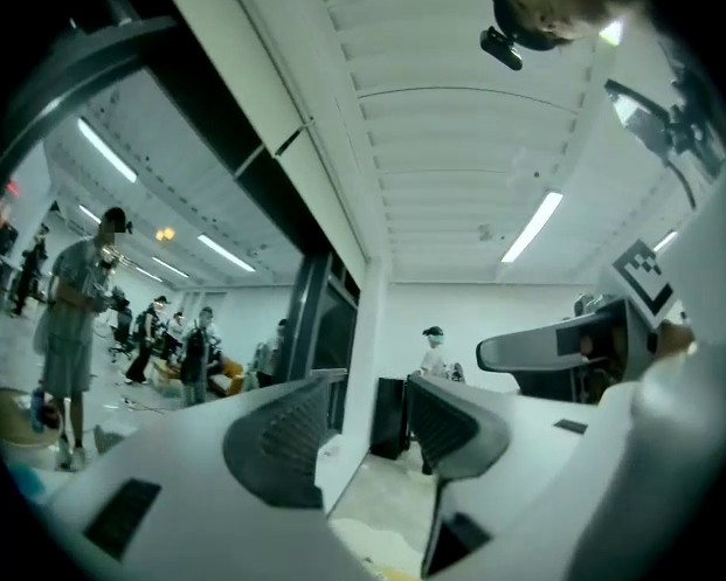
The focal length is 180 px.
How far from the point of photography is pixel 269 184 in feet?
3.068

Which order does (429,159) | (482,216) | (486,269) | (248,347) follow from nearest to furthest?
(429,159), (482,216), (486,269), (248,347)

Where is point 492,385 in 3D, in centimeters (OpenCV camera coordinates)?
(190.3, 139.1, 203.0)

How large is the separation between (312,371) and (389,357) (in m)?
1.711

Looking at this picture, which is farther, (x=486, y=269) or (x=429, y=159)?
(x=486, y=269)

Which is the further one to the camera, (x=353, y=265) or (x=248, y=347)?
(x=248, y=347)

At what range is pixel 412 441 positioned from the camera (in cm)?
197.6

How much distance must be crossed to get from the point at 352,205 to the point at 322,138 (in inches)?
24.18

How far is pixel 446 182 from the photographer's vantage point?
1.388m

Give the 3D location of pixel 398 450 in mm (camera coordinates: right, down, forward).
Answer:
(410, 1880, 1599)

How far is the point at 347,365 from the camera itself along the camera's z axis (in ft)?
5.798

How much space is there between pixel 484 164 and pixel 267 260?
3.451 m

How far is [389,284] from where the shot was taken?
306.8 centimetres

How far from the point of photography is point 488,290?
259.3cm

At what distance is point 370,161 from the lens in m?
1.273

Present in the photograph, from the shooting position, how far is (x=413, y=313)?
2771 millimetres

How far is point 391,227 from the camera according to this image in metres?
2.050

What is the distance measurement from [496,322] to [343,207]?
277.2 centimetres

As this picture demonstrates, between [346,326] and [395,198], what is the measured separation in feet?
4.654

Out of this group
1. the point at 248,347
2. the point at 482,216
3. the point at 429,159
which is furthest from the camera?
the point at 248,347

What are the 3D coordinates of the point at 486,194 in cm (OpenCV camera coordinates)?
(121.2, -94.3, 137.7)

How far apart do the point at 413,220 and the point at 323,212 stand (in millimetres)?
1188
